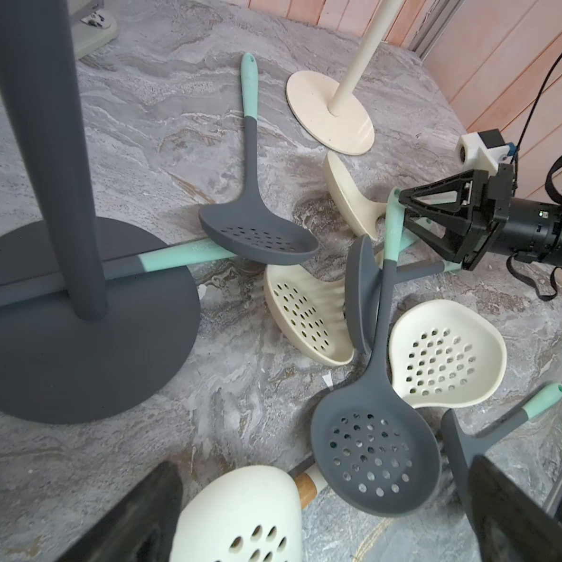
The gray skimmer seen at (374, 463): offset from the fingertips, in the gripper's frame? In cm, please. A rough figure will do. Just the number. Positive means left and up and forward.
[-4, -13, 10]
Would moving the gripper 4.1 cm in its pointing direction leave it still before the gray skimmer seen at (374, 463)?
yes
